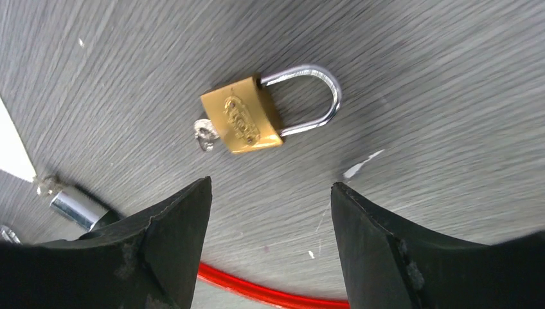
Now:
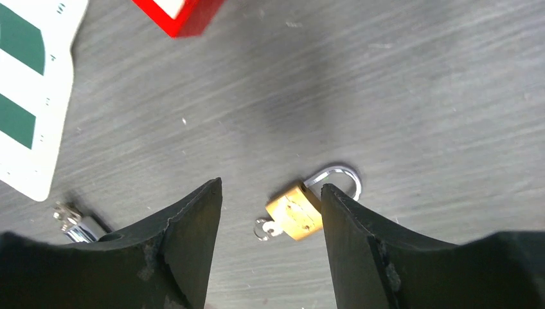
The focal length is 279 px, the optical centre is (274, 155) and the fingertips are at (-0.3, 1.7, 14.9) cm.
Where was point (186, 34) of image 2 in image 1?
out of view
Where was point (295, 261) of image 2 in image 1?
[276, 193]
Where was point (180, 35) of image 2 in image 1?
out of view
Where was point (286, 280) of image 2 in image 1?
[277, 220]
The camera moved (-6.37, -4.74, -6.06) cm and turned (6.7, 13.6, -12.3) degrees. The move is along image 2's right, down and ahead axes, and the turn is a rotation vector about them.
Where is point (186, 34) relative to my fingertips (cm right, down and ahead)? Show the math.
In image 1: out of view, so can't triangulate
Depth: about 14.7 cm
Right of the camera = (x - centre x) * depth / focal length = (186 - 274) * 14.7 / 279 = -4.6 cm
Down from the camera = (y - centre y) * depth / focal length = (34 - 155) * 14.7 / 279 = -6.4 cm
Offset = (right, down, depth) - fingertips = (-4.6, -6.4, 14.7) - (-0.3, 1.7, 14.9) = (-4.3, -8.1, -0.2) cm
Is that point where the fingertips would close? no
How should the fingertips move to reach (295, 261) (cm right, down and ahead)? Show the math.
In image 1: (276, 193)
Lens distortion: small
Corrected for the turn = (276, 193) rotated by (-6.7, -13.6, 12.3) degrees = (196, 221)
Disparity in x = 196 - 295 = -99 px
Pixels from centre = 196 - 274 = -78 px
Depth = (focal length * move right - pixels from centre * move ahead) / disparity = (279 * (-6.37) - (-78) * (-6.06)) / (-99) = (-1777.23 - 472.68) / (-99) = -2249.91 / (-99) = 22.7 cm
Right of the camera = (x - centre x) * depth / focal length = (295 - 274) * 22.7 / 279 = 1.7 cm
Down from the camera = (y - centre y) * depth / focal length = (261 - 155) * 22.7 / 279 = 8.6 cm
Offset = (right, down, depth) - fingertips = (1.7, 8.6, 22.7) - (-0.3, 1.7, 14.9) = (2.0, 6.9, 7.8) cm
Is that point where the fingertips would close? no
